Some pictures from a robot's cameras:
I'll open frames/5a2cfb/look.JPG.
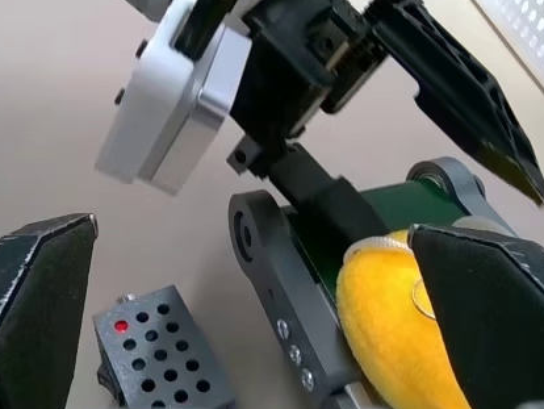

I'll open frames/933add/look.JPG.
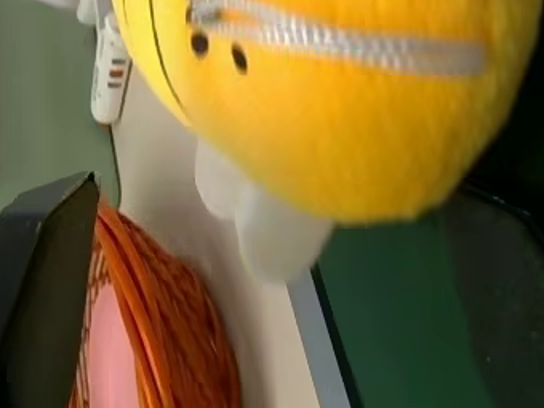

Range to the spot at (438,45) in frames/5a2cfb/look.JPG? Depth: 6.5 in.
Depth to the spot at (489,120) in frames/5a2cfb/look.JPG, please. Looks like 6.4 in.
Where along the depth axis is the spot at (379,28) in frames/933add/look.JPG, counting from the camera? Looks like 2.9 in.
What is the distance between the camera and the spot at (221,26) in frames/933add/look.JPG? The depth is 3.5 in.
